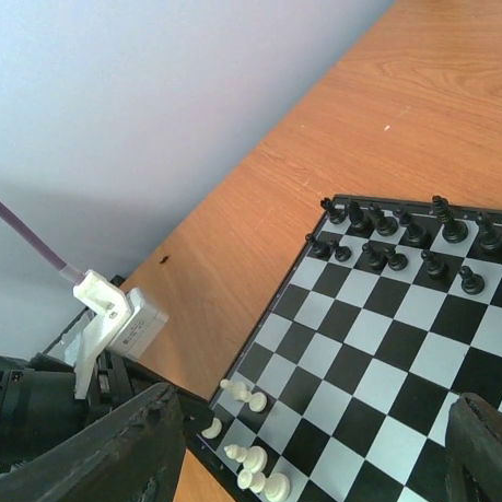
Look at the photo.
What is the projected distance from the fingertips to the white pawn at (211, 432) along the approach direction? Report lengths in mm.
About 182mm

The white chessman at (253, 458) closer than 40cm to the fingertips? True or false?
True

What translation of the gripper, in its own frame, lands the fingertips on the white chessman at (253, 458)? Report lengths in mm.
47mm to the left, 204mm down and 142mm forward

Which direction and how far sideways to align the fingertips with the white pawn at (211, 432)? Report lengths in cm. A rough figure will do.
9cm to the left

